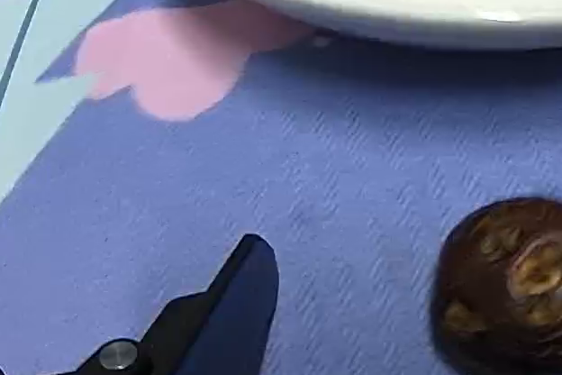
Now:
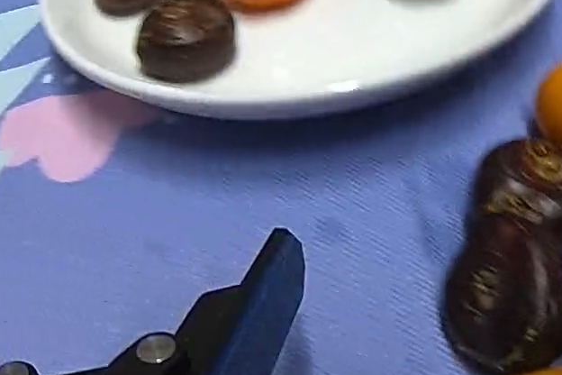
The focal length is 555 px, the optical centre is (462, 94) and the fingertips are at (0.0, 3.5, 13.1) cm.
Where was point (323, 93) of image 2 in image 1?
[537, 20]
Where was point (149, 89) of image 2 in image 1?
out of view
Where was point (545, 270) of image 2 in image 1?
out of view
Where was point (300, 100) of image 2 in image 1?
[508, 26]
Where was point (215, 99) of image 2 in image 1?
[397, 15]
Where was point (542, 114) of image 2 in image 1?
out of view
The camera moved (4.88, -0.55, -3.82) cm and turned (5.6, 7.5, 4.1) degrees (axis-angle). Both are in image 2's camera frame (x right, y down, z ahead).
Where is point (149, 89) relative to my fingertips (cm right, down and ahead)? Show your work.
Match in image 1: out of view, so can't triangulate
Depth by eye ≈ 15.6 cm
Right of the camera ≈ -9.9 cm
Down from the camera ≈ -0.2 cm
From the fingertips = (right, down, depth) - fingertips = (-9.9, -0.2, 15.6) - (0.0, 3.5, 13.1) = (-9.9, -3.7, 2.5) cm
Between the fingers? no
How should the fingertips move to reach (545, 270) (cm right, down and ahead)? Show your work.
Match in image 1: out of view, so can't triangulate
Depth by eye ≈ 13.3 cm
Right of the camera ≈ 2.1 cm
Down from the camera ≈ 4.4 cm
From the fingertips = (right, down, depth) - fingertips = (2.1, 4.4, 13.3) - (0.0, 3.5, 13.1) = (2.1, 0.9, 0.2) cm
Between the fingers? maybe
